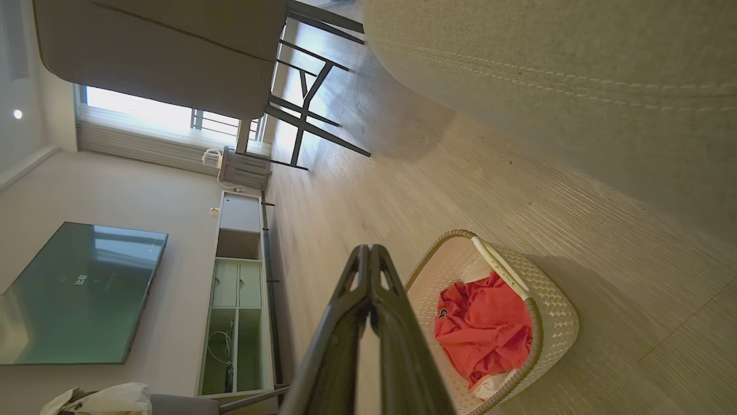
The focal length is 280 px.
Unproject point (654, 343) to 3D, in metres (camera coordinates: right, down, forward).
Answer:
(0.347, 0.167, 0.327)

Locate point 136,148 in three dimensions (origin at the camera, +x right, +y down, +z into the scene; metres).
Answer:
(-2.532, -0.618, 3.069)

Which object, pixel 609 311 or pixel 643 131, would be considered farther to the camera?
pixel 609 311

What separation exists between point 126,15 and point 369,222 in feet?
2.90

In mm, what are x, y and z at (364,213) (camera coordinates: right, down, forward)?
(-10, 34, 1121)

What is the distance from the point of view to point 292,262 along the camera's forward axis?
201.0 cm

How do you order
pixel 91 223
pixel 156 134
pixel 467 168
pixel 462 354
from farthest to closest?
pixel 156 134
pixel 91 223
pixel 467 168
pixel 462 354

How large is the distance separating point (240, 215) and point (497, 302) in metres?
2.43

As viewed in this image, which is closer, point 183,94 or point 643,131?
point 643,131

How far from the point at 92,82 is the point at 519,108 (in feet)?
3.16

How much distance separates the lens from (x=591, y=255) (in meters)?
0.41

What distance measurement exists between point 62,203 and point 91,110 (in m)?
1.22

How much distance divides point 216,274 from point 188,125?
2288 mm

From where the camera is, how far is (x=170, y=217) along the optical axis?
8.454 ft

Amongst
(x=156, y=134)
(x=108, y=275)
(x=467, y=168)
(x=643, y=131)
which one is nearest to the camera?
(x=643, y=131)

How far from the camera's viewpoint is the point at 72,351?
1.42 meters

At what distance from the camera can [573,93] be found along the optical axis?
160 mm

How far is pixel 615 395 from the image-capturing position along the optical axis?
349 millimetres

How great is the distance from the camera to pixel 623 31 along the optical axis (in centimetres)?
12.0

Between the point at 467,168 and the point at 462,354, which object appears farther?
the point at 467,168

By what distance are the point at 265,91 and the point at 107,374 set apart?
1737 mm

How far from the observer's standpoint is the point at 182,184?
3.04m

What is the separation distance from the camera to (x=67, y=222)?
2.11 meters
